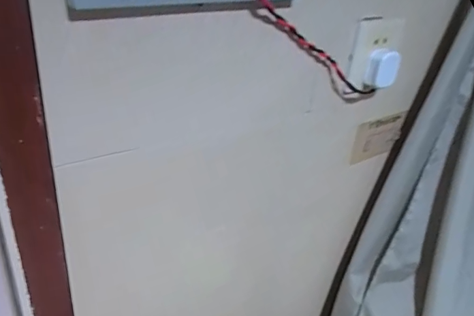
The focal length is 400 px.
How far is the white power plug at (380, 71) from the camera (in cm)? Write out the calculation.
Opposite edges: (387, 48), (376, 88)
True size ≈ 5.0 cm
Size in the image = √((387 − 376)² + (88 − 48)²) = 41 px
Distance = focal length × true size ÷ size in the image = 400 × 5.0 ÷ 41 = 48.8 cm
